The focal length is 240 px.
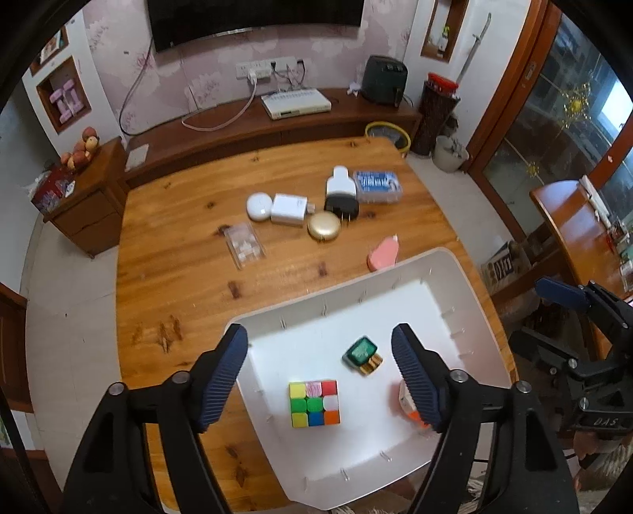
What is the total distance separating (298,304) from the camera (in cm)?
26.8

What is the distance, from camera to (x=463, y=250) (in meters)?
0.41

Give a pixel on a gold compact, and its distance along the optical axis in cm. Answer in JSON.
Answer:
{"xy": [323, 226], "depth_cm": 38.7}

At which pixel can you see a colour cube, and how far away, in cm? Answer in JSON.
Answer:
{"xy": [315, 403], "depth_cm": 23.7}

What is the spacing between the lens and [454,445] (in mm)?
44

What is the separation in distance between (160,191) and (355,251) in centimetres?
41.8

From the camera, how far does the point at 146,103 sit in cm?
85.7

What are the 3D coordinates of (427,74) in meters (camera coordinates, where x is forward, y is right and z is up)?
(1.041, 0.679, 1.169)

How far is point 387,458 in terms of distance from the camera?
0.766ft

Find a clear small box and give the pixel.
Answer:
[245,245]

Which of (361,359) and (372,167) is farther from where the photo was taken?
(372,167)

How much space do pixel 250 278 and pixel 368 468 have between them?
32.1cm

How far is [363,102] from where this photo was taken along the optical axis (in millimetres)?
1172

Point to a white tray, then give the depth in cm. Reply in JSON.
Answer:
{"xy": [348, 293], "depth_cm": 29.8}

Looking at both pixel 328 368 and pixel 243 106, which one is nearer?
pixel 328 368

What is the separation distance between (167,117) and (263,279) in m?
1.34

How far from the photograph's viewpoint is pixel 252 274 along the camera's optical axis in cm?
35.9

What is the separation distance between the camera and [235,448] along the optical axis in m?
0.24

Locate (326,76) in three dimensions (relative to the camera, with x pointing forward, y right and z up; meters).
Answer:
(1.158, 0.052, 1.142)

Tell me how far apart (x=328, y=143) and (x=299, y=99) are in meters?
0.80

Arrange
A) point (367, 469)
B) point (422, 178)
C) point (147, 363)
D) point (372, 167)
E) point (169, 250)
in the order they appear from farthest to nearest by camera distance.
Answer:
point (422, 178) → point (372, 167) → point (169, 250) → point (147, 363) → point (367, 469)

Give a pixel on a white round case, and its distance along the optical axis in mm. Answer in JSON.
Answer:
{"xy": [259, 206], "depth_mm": 390}

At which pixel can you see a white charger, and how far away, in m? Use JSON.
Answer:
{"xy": [291, 210], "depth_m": 0.384}
